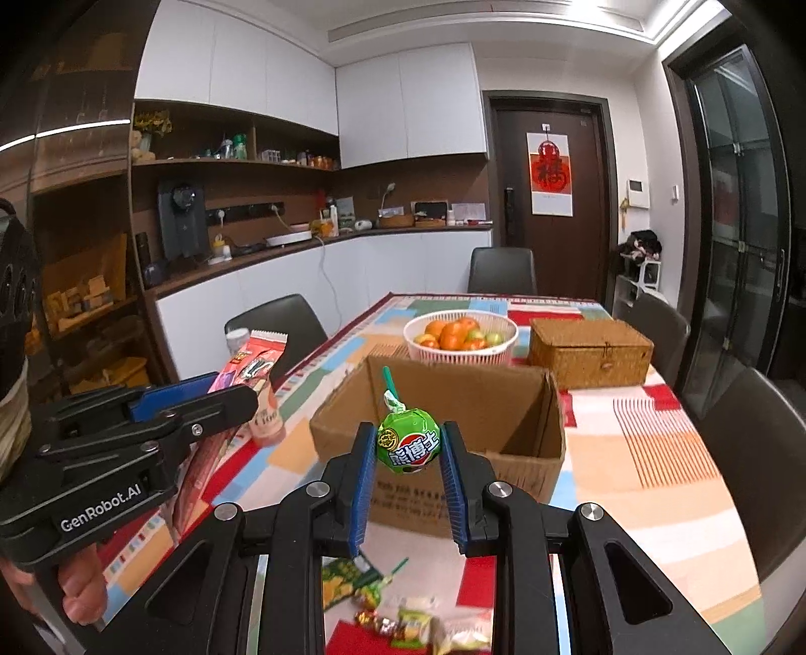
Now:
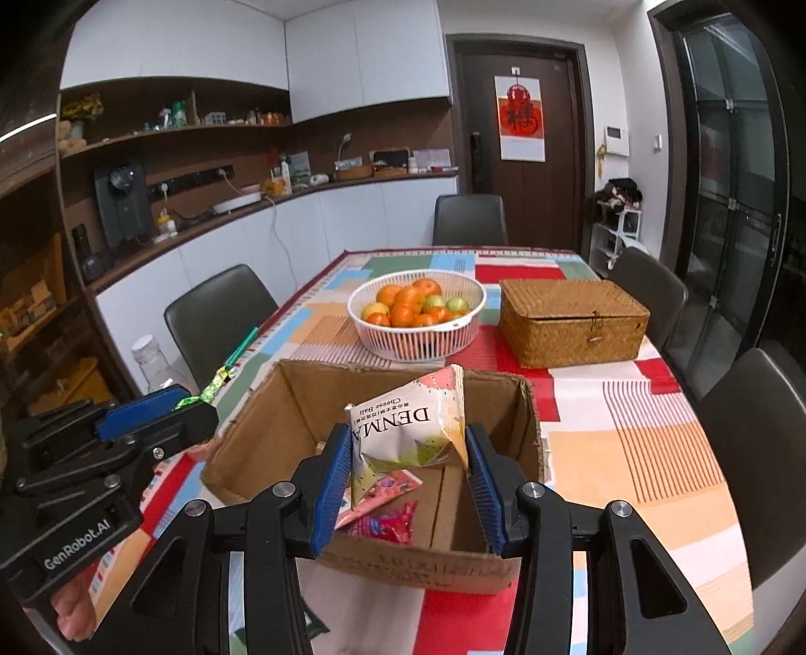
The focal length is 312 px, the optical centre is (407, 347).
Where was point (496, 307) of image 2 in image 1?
[526, 343]
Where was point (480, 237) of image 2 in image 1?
[512, 287]
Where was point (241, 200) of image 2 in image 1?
[292, 237]
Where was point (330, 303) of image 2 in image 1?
[380, 334]
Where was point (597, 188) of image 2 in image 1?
[621, 240]
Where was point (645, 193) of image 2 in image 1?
[664, 244]
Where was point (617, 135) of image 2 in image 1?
[639, 188]
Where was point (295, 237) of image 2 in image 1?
[340, 277]
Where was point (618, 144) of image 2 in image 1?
[640, 197]
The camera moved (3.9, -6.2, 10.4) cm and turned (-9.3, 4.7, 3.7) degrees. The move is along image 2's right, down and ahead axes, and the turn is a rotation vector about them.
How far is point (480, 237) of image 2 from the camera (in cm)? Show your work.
Same point in image 1: (512, 287)
Lens distortion: small
Without the rotation = (512, 287) rotated by (9.3, -4.7, -3.7) degrees = (483, 228)
Disparity in y = 228 − 237 = -9 px, too small to triangulate
Depth ≈ 151.5 cm
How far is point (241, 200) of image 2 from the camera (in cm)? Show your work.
Same point in image 1: (292, 237)
Lens distortion: too large to triangulate
Depth ≈ 116.9 cm
